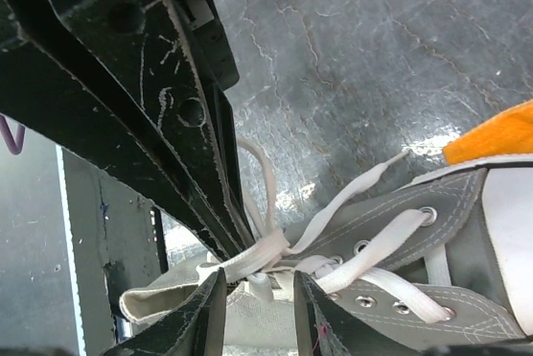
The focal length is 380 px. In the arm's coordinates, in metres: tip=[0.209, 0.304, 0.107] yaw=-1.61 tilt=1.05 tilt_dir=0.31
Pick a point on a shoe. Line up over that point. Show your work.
Shoe: pixel (456, 258)
Spot straight below the gripper: (289, 280)
Error right in the image ≈ 0.068 m
Error up in the image ≈ 0.010 m
Image right, in the arm's axes = (cos(yaw), sin(yaw)) = (cos(-1.61), sin(-1.61)) = (-0.039, -0.999)
Image up, in the arm's axes = (-sin(yaw), cos(yaw)) = (0.999, -0.039)
Move = error right * image right + error up * image up = 0.068 * (-0.039, -0.999) + 0.010 * (0.999, -0.039) = (0.007, -0.068) m
Goal = tip + move = (0.209, 0.304) + (0.007, -0.068) = (0.216, 0.236) m
Length of the move = sqrt(0.007^2 + (-0.068)^2) = 0.068 m
Lined up already (within 0.02 m)? 0.068 >= 0.02, so no
